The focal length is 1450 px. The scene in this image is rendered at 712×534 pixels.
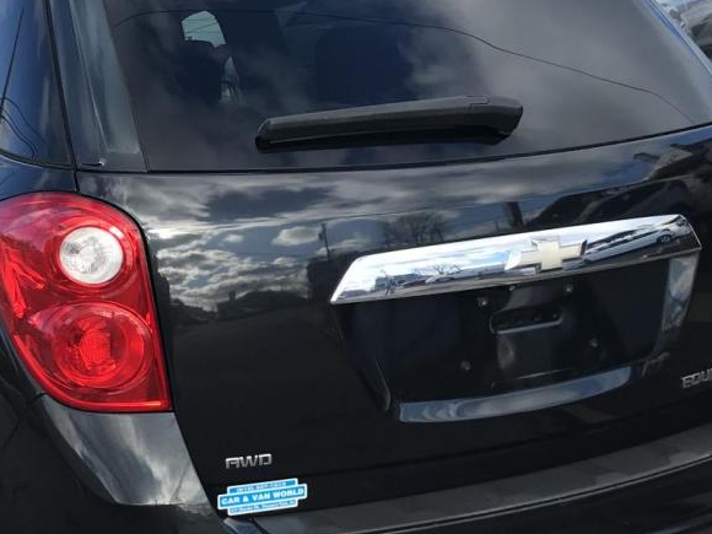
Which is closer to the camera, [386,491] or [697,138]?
[386,491]

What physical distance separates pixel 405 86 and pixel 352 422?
2.19ft

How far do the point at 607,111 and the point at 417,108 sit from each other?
46 centimetres

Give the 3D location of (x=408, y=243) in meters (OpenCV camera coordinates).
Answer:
(0.09, -0.04, 2.59)

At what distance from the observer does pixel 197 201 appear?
2512mm

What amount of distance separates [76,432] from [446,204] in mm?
774

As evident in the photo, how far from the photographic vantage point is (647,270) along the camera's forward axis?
288 cm

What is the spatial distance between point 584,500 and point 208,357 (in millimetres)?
797

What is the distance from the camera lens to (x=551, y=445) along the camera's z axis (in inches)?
109

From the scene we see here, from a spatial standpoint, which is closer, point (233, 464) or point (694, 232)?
point (233, 464)

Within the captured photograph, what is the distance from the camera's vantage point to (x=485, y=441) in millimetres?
2689

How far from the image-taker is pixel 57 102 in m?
2.63

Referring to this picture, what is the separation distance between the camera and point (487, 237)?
2.65 metres

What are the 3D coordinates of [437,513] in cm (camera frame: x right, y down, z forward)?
(15, 45, 261)

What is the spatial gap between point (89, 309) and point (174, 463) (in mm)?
300

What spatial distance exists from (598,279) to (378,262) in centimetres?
48

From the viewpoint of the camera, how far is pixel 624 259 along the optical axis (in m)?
2.82

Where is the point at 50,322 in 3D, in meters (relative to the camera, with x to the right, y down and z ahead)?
(-0.52, 0.09, 2.47)

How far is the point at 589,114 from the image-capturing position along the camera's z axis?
2951mm

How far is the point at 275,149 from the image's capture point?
8.59ft

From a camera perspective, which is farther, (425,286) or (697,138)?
(697,138)
